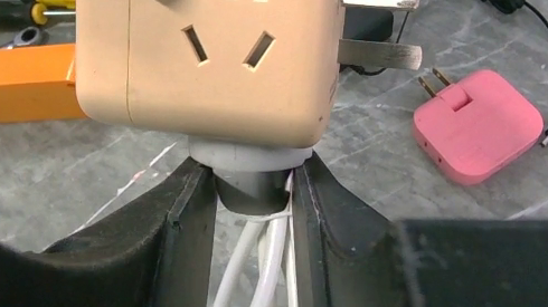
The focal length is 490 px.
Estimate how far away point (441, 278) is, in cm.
3.3
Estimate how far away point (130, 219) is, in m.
0.087
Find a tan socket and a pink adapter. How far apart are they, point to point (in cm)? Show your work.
Tan socket: pixel (206, 53), depth ~ 10.2 cm
Pink adapter: pixel (479, 123), depth ~ 28.8 cm
Difference in the image plane ~ 13.8 cm
Depth difference = 28.8 - 10.2 = 18.6 cm
Distance = sqrt(difference in the image plane**2 + depth difference**2) = sqrt(13.8**2 + 18.6**2) = 23.2 cm
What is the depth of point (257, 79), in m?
0.101
